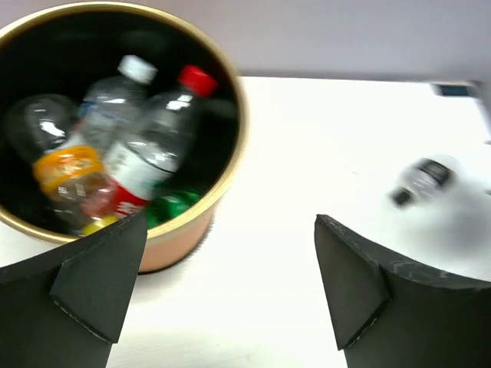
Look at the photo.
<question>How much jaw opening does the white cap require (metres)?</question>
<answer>0.024 m.</answer>
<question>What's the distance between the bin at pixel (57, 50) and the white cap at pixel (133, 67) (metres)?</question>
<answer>0.072 m.</answer>
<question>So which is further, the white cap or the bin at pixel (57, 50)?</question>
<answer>The white cap.</answer>
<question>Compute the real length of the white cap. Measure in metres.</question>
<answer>0.037 m.</answer>
